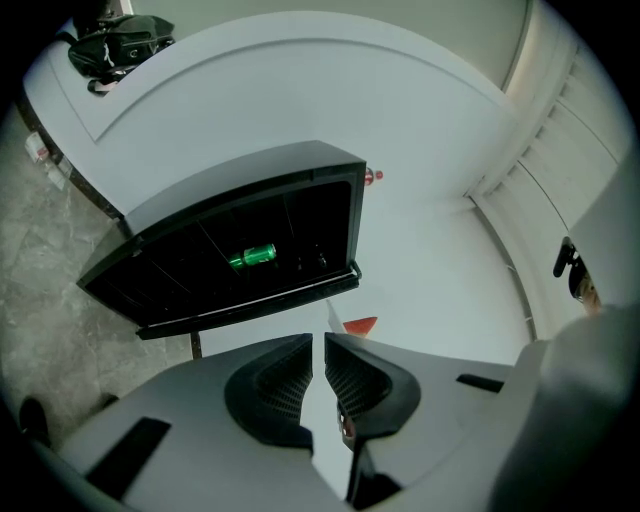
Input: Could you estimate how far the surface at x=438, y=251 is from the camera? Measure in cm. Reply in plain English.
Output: The image puts the surface at x=438, y=251 at a depth of 99.3 cm.
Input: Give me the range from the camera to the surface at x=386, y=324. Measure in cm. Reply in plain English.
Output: The image puts the surface at x=386, y=324 at a depth of 81.2 cm.
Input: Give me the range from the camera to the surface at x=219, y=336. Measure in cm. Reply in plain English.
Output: The distance between the lens and the surface at x=219, y=336 is 77.7 cm.
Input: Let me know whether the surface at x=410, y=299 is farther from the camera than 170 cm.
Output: No
